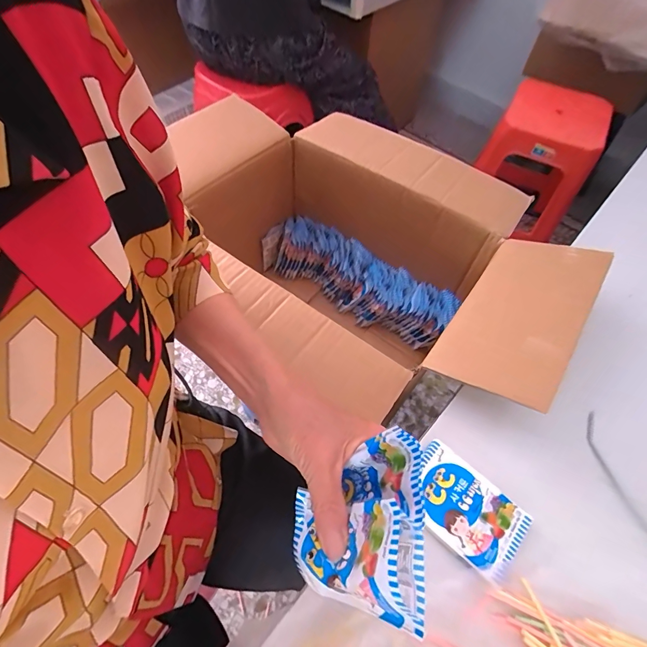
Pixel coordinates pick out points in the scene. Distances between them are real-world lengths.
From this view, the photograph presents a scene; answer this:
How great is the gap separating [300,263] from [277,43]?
574 mm

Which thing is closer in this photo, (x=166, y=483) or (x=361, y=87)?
(x=166, y=483)

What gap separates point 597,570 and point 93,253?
1.439 ft

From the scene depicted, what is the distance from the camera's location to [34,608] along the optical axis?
0.222 m

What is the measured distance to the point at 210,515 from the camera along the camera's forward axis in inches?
15.33

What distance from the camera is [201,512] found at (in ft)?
1.254

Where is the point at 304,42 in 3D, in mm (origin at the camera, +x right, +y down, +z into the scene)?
(-47, -675, 887)

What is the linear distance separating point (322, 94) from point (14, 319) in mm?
1057

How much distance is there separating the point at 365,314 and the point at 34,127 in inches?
23.15

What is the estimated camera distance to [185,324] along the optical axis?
1.102 feet

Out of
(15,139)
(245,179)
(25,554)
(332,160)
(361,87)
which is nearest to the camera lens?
(15,139)

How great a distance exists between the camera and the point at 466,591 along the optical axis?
0.982 feet

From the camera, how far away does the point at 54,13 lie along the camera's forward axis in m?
0.168

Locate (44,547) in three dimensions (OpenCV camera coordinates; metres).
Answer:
(-0.149, 0.120, 0.197)

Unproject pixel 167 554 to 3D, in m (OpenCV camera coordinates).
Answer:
(-0.141, 0.209, 0.333)

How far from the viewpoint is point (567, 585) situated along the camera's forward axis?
30.1cm

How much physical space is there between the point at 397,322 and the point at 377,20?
78.2cm

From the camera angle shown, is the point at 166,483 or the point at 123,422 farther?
the point at 166,483

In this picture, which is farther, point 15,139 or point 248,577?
point 248,577

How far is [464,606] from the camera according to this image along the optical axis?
295mm

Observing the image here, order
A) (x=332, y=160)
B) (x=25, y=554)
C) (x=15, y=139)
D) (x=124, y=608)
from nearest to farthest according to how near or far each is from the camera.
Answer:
(x=15, y=139)
(x=25, y=554)
(x=124, y=608)
(x=332, y=160)

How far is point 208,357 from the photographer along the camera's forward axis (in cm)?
32.9

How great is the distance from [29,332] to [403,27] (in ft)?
3.293
